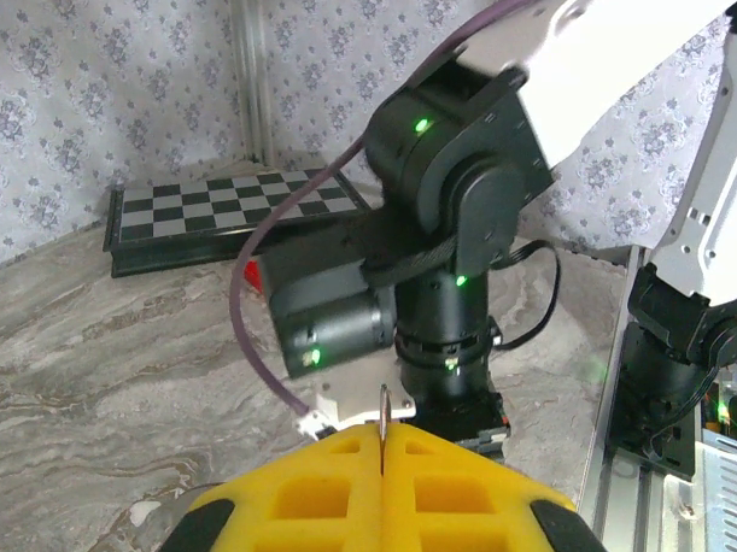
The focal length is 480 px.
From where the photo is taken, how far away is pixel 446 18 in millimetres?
705

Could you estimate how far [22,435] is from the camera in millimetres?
408

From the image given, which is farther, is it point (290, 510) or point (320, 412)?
point (320, 412)

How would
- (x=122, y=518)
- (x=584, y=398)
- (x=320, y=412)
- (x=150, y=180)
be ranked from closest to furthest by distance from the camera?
(x=320, y=412) < (x=122, y=518) < (x=584, y=398) < (x=150, y=180)

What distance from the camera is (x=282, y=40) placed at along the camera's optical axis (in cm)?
86.1

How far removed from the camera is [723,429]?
44.1 cm

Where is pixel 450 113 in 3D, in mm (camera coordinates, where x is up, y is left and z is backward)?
(71, -36, -205)

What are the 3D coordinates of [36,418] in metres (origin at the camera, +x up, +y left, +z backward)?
(-0.128, 0.297, -0.422)

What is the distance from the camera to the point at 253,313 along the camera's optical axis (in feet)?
1.810

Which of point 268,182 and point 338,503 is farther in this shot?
point 268,182

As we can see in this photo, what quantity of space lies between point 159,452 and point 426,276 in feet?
0.978

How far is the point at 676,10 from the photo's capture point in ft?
0.689

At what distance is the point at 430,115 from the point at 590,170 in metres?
0.580

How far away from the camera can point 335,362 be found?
0.245 meters

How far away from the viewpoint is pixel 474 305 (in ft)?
0.851

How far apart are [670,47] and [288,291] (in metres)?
0.213

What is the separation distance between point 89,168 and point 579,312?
71.8 cm

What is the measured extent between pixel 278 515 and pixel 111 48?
0.799 metres

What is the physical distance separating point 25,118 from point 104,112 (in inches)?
4.29

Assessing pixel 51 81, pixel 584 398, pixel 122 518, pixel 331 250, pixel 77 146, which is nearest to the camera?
pixel 331 250

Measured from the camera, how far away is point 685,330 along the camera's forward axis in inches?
14.95

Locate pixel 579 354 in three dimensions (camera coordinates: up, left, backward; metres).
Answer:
(-0.087, -0.232, -0.516)

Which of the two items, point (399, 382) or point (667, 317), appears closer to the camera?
point (399, 382)
